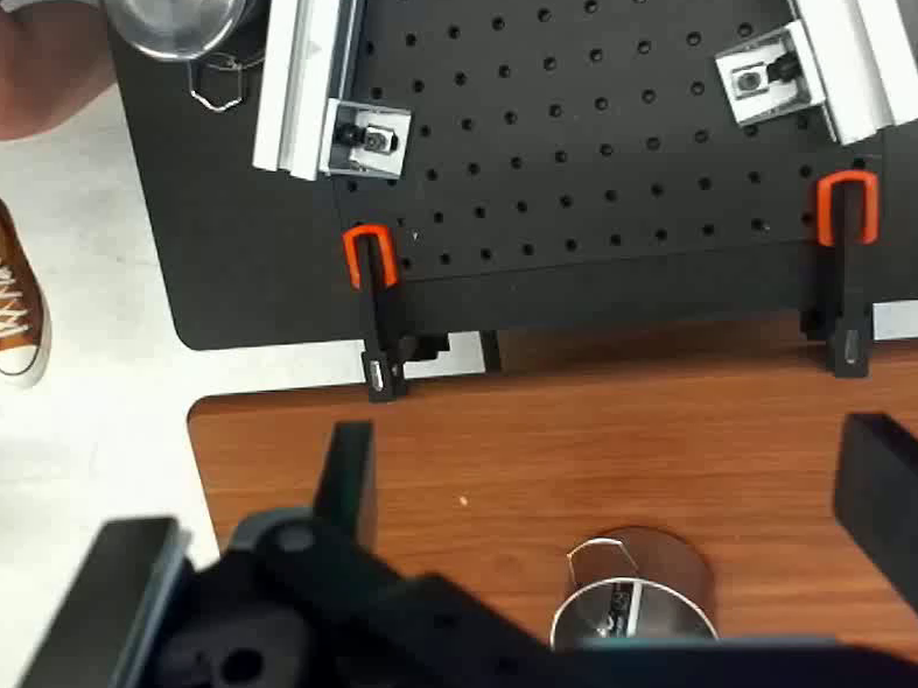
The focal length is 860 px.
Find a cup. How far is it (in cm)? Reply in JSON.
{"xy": [665, 562], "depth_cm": 49.5}
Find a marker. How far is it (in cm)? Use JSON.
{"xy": [623, 611], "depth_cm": 47.1}
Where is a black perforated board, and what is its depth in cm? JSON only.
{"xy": [532, 82], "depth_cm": 48.5}
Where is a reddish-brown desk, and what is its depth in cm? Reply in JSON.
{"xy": [707, 454], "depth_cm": 50.9}
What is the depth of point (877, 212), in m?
0.449
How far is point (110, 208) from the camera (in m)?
1.584
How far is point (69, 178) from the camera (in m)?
1.586
